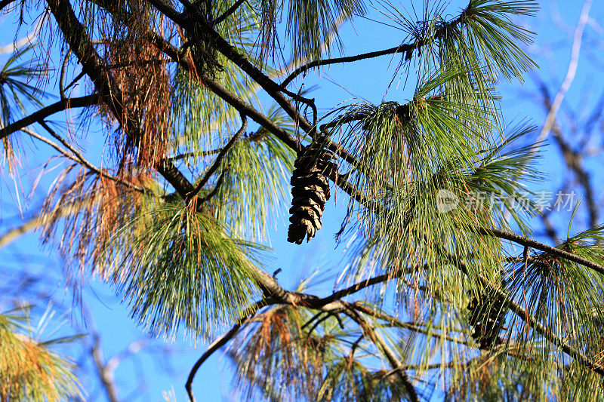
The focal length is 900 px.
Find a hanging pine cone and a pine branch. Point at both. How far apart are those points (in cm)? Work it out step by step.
Hanging pine cone: pixel (309, 191), depth ≈ 135.1 cm
Pine branch: pixel (376, 53), depth ≈ 139.8 cm
Difference across the image ≈ 23.9 cm
Depth difference = 139.8 - 135.1 = 4.7 cm
Distance = √(difference across the image² + depth difference²) = √(23.9² + 4.7²) = 24.4 cm
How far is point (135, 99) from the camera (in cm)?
159.4
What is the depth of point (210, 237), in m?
1.66
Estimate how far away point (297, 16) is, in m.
1.47
